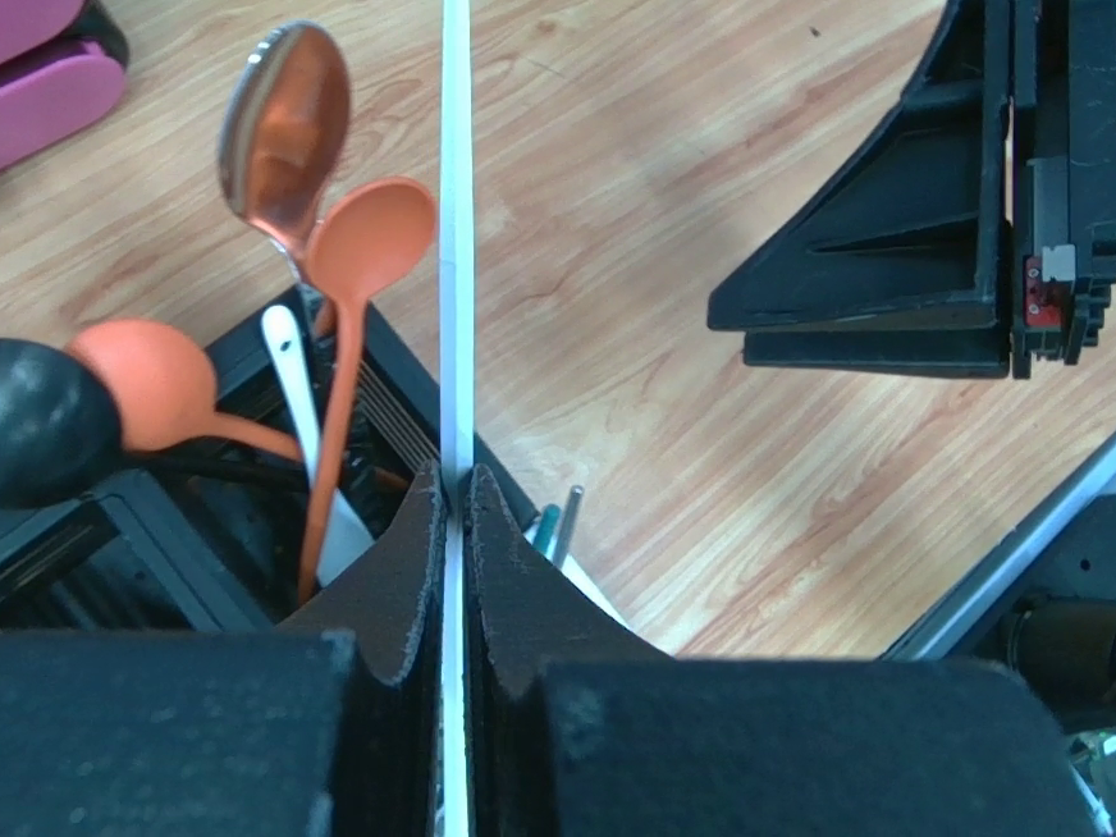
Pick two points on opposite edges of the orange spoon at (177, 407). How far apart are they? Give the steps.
Actual size: about 3.2 cm
Endpoints: (134, 452), (214, 371)
Size in pixels = sqrt((214 - 134)^2 + (452 - 371)^2) = 114 px
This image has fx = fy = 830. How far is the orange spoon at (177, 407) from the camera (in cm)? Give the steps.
Depth = focal length * actual size / size in pixels = 830 * 3.2 / 114 = 23.3 cm
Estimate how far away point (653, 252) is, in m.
0.437
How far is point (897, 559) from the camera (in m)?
0.432
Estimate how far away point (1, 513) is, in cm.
23.7
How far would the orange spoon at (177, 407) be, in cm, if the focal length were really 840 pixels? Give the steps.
Depth = focal length * actual size / size in pixels = 840 * 3.2 / 114 = 23.6 cm
